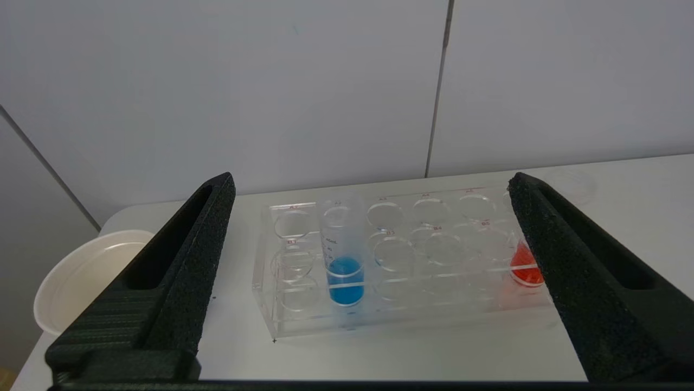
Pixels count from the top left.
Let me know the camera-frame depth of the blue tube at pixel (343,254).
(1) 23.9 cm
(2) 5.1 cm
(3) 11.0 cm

(1) 23.9 cm

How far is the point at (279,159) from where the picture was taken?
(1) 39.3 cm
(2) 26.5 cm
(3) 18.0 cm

(1) 39.3 cm

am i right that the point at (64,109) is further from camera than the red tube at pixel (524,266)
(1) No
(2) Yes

(2) Yes

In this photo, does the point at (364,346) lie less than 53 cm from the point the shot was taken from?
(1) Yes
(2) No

(1) Yes

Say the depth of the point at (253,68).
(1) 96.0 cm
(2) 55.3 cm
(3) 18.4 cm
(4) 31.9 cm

(4) 31.9 cm

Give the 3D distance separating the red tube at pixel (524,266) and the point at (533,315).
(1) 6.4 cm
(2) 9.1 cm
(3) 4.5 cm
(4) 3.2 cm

(1) 6.4 cm

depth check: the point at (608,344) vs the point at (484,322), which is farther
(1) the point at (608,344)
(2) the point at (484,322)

(2) the point at (484,322)

